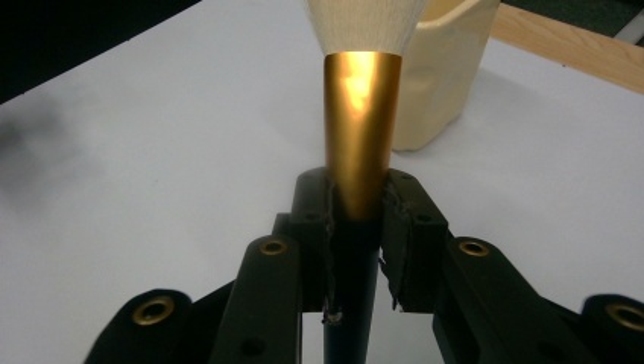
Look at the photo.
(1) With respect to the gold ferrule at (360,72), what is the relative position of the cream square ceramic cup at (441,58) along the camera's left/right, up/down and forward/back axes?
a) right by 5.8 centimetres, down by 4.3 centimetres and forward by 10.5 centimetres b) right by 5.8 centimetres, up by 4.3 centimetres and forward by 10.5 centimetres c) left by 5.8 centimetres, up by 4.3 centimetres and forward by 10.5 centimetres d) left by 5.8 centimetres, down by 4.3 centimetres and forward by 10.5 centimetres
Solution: b
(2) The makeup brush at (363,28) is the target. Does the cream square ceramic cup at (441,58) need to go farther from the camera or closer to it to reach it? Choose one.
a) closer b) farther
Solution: a
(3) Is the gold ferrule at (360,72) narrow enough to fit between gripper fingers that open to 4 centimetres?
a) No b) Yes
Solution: b
